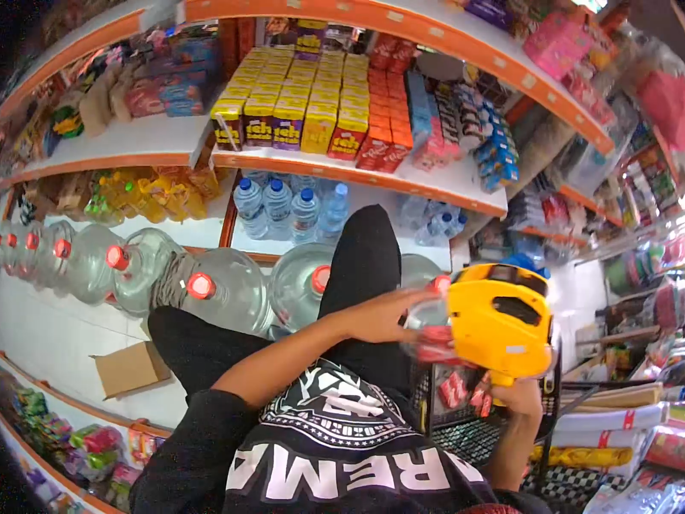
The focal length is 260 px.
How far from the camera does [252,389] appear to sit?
31.0cm

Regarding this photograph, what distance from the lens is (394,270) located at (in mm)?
525

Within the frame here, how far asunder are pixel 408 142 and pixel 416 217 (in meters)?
0.490

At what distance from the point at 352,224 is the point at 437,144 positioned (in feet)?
1.045

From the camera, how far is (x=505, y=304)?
0.236 meters

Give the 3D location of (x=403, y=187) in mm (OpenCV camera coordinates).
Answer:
(155, -180, 650)

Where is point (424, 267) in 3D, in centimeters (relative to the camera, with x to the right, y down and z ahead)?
(27.4, 3.5, 84.4)

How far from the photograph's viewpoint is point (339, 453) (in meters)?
0.201

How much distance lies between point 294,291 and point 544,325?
0.617 m

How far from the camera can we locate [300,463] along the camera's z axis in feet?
0.583

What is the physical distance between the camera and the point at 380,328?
0.343 metres

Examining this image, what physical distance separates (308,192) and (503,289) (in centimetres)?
54.0

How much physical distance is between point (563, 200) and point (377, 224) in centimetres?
108.6

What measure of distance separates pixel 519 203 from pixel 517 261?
0.346 meters

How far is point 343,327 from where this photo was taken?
1.121 feet

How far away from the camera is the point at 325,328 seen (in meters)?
0.343

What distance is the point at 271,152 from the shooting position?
0.616 metres

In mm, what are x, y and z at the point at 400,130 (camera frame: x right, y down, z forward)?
(125, -286, 535)
